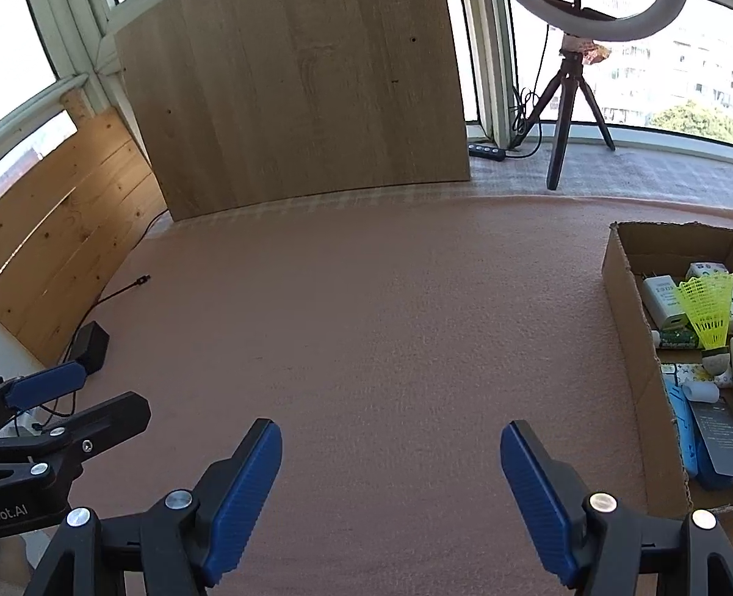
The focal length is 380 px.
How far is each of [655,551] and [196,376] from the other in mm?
410

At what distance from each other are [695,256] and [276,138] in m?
0.567

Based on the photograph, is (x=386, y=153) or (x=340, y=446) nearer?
(x=340, y=446)

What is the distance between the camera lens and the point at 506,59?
0.451 m

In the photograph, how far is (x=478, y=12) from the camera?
0.406m

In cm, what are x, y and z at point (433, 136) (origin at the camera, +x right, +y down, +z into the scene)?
(8.8, -22.0, 47.2)

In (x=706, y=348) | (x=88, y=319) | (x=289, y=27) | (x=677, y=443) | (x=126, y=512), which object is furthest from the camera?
(x=88, y=319)

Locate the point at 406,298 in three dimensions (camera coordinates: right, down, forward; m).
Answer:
(0.039, 0.000, 0.372)

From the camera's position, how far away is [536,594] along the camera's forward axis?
167 mm

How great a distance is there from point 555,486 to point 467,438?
7.95 inches

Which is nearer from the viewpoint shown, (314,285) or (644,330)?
(644,330)

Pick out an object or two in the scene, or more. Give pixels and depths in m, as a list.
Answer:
- long cardboard box [626,294]: 0.252 m
- yellow shuttlecock [708,312]: 0.213 m

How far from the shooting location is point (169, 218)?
69.1cm

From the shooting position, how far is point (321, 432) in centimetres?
29.4

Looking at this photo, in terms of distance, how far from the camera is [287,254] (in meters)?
0.478

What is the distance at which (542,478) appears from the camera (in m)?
0.074

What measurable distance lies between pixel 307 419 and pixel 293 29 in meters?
0.489

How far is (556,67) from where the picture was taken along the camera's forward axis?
1.352 feet
